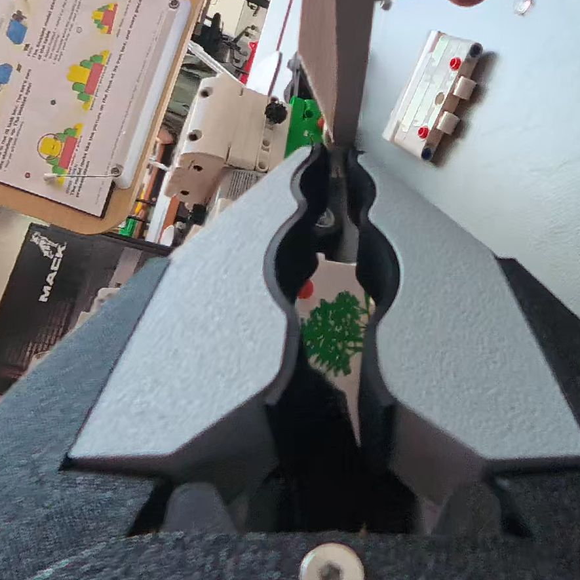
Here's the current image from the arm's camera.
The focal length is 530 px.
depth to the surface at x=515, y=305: 84 millimeters.
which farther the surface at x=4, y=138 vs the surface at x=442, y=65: The surface at x=4, y=138.
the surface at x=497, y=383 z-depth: 74 millimeters.
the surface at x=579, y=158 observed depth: 149 millimeters.
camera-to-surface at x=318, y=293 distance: 201 millimeters.
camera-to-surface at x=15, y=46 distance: 603 millimeters.
